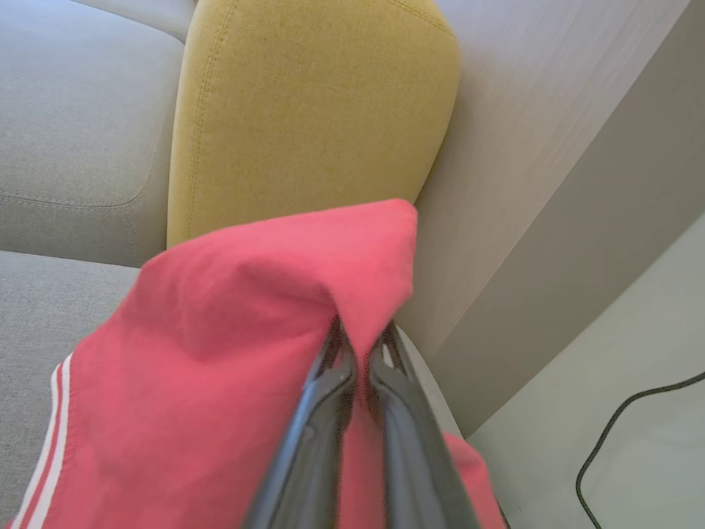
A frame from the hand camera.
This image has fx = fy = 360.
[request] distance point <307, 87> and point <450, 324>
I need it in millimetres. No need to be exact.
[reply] 310 millimeters.
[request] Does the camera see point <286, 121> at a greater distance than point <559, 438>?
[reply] No.
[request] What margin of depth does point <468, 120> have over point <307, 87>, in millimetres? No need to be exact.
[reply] 68 millimeters.
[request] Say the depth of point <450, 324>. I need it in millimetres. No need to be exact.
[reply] 443 millimeters.
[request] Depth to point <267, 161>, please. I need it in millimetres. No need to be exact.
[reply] 412 millimeters.
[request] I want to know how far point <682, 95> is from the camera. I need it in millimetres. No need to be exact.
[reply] 305 millimeters.
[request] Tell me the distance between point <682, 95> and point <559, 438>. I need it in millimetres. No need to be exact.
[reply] 491 millimeters.
